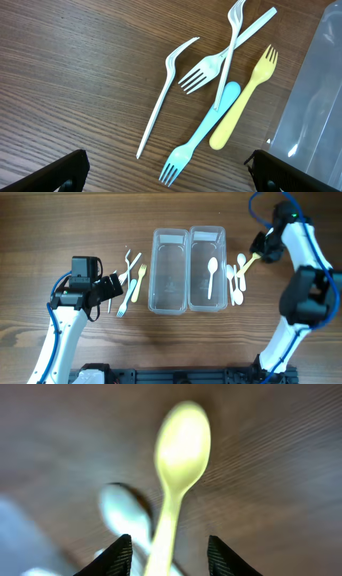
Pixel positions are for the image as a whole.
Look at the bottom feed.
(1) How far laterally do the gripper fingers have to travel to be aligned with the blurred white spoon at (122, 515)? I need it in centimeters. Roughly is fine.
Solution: 4 centimeters left or so.
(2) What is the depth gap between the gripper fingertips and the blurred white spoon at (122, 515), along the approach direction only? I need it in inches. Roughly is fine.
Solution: Close to 2 inches.
